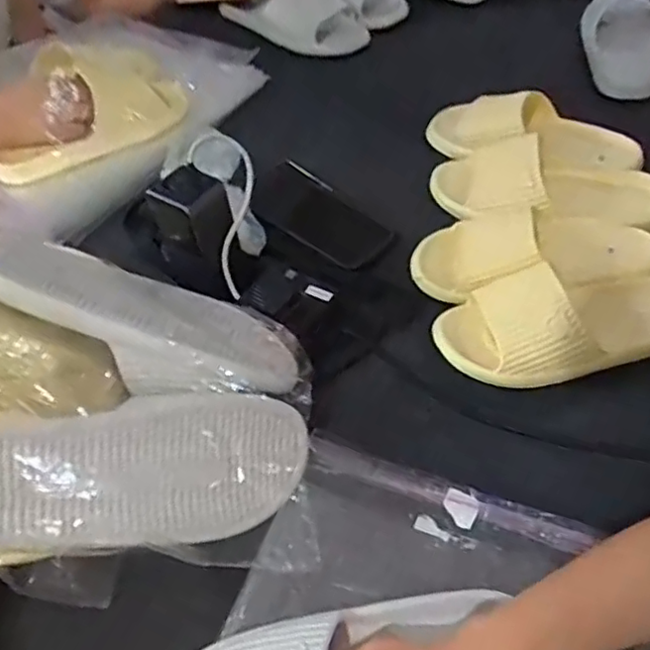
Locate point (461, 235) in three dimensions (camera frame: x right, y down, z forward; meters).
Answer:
(0.144, -0.092, 0.659)

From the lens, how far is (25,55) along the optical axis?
2.772 ft

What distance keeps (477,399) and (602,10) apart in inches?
29.01

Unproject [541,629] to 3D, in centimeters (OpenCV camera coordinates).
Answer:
(13.7, 19.3, 36.8)

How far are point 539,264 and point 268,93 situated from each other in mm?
520

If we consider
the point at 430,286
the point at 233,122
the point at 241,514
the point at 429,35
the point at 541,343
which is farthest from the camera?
the point at 429,35

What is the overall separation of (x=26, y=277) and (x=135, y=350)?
98 mm

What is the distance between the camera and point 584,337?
0.530 m

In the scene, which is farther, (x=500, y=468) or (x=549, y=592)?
(x=500, y=468)

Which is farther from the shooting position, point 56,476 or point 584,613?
point 56,476

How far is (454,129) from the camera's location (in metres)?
0.799

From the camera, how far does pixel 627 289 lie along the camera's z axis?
0.593m

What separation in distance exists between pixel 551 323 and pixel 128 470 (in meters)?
0.363

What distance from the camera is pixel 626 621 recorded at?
36.8cm

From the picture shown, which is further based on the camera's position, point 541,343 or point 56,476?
point 541,343

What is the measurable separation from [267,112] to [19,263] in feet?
1.651

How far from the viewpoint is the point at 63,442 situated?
432mm

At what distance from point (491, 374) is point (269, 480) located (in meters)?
0.220

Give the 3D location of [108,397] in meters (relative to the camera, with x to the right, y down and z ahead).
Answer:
(-0.170, 0.059, 0.505)

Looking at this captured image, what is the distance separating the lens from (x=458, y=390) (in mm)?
556

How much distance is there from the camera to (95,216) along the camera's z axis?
743 millimetres

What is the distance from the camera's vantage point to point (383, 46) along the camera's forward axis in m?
1.050

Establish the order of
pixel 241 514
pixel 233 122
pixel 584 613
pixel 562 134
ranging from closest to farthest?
pixel 584 613
pixel 241 514
pixel 562 134
pixel 233 122
